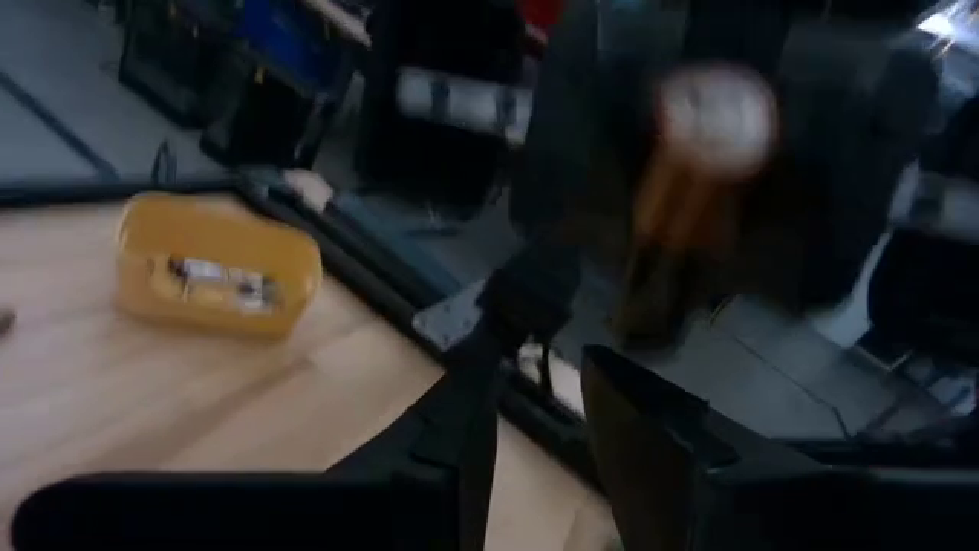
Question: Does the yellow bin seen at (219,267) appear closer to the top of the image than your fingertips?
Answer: yes

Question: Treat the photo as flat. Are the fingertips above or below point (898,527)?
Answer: above

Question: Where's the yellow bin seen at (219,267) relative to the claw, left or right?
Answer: left

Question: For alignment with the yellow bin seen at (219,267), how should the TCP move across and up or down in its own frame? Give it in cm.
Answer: left 26.9 centimetres, down 9.1 centimetres

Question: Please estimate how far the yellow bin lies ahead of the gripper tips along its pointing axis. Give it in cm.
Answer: about 34.2 centimetres

